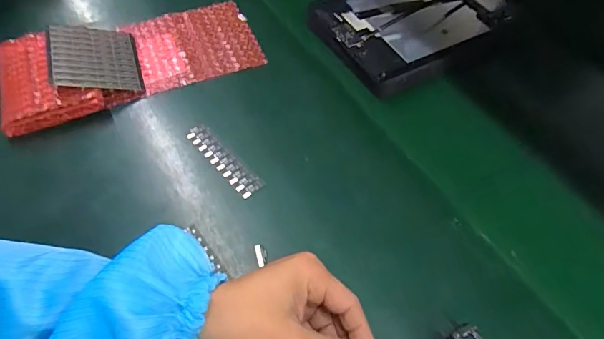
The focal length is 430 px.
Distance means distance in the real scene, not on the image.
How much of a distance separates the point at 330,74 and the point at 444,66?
0.129 meters

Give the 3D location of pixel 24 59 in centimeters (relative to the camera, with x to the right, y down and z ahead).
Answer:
(-29.2, -11.6, 45.5)

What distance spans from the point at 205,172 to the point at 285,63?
0.160 m

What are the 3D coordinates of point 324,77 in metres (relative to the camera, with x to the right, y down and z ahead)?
(0.024, -0.100, 0.469)

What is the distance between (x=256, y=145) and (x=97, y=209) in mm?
155

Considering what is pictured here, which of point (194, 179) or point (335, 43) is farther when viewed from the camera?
point (335, 43)

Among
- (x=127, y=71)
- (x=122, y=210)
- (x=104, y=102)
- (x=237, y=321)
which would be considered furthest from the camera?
(x=127, y=71)

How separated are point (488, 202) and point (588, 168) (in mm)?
285

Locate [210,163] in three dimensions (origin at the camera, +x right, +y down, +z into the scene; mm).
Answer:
(-86, -6, 409)

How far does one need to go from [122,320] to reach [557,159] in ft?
2.005

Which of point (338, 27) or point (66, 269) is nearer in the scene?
point (66, 269)

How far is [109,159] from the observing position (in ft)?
1.374

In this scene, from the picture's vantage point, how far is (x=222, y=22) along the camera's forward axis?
51.5 centimetres

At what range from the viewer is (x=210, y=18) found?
520 millimetres

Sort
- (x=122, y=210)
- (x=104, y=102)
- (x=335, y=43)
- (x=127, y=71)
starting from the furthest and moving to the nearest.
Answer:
(x=127, y=71) > (x=335, y=43) > (x=104, y=102) > (x=122, y=210)

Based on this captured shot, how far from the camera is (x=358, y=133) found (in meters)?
0.444

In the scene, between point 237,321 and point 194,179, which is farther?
point 194,179

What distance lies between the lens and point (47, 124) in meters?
0.424

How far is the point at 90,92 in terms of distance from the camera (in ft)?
1.384

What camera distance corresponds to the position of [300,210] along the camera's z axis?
0.390 m

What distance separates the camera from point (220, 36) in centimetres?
49.9

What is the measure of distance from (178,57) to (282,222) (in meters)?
0.228

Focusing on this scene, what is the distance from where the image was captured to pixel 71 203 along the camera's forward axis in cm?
39.3
